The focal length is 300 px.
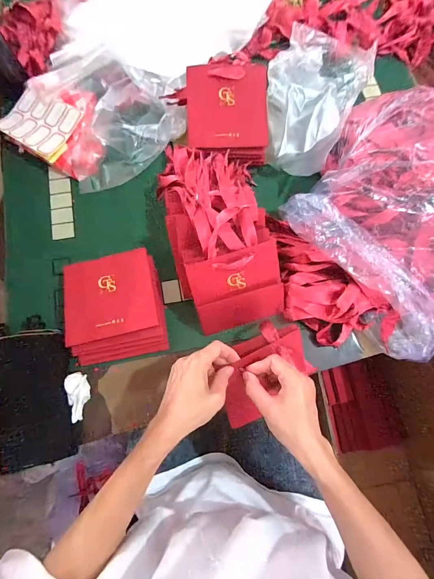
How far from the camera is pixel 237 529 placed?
33.5cm

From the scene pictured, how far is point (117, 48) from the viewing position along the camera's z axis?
23.46 inches

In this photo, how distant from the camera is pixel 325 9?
0.636m

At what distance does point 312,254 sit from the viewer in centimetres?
46.6

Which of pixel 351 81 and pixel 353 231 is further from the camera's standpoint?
pixel 351 81

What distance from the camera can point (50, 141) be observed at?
1.760 feet

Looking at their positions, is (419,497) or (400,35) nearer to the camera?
(400,35)

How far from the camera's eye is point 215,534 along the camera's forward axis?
1.090ft

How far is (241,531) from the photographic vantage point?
0.331 m

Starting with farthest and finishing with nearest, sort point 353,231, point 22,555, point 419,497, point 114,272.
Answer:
point 419,497, point 114,272, point 353,231, point 22,555

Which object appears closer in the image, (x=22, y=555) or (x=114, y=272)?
(x=22, y=555)

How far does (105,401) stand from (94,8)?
78.2 centimetres

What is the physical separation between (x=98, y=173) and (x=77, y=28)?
0.338 meters

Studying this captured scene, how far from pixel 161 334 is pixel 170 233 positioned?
6.20 inches

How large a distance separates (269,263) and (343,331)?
0.171 m

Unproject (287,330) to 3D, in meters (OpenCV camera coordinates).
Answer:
(0.102, 0.060, 0.430)

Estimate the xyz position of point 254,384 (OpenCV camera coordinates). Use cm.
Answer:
(4.9, 12.2, 38.2)

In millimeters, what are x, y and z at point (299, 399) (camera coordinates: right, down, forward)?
(99, 131, 352)

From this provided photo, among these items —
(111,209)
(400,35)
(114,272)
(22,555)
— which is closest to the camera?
(22,555)

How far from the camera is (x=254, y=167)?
56.8cm

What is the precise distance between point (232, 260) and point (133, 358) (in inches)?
9.11

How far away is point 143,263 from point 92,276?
84 mm

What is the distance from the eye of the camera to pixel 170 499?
44.1cm
